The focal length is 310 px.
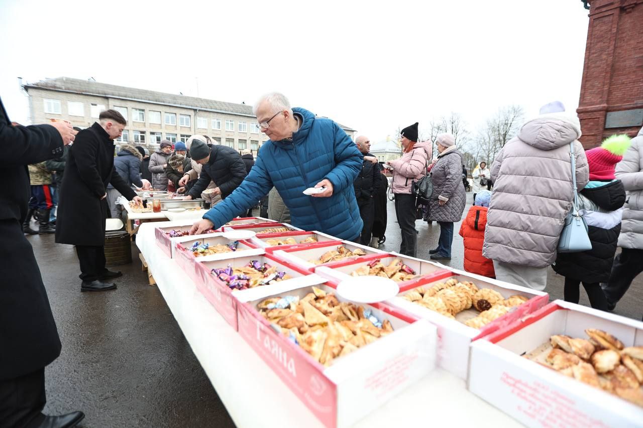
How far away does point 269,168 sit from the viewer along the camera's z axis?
2.40 metres

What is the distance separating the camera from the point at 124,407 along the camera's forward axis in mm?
1871

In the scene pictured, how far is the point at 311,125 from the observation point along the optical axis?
2283 millimetres

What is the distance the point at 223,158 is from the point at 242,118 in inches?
1511

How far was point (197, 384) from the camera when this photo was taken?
2.08 metres

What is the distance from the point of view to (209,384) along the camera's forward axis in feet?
6.80

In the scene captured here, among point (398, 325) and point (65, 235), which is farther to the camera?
point (65, 235)

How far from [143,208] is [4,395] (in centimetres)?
357

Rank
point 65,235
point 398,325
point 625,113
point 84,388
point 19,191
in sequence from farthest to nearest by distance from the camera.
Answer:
point 625,113, point 65,235, point 84,388, point 19,191, point 398,325

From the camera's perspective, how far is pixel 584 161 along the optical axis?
1.93 meters

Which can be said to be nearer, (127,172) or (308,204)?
(308,204)

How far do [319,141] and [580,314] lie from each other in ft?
5.82

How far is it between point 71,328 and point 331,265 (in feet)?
9.13

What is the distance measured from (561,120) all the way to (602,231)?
3.15 feet

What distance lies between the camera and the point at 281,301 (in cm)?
115

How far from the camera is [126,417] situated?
1798 mm

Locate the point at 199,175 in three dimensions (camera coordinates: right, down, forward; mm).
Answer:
(-2211, -702, 5578)

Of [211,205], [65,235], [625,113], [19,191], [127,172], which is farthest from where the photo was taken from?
[625,113]

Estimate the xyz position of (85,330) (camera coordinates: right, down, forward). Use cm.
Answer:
(-213, 106, 277)

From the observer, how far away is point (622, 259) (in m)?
2.89

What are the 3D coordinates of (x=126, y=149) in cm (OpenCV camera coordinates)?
(-419, -138, 661)

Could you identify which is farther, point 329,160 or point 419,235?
point 419,235

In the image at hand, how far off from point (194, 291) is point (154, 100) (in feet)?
129
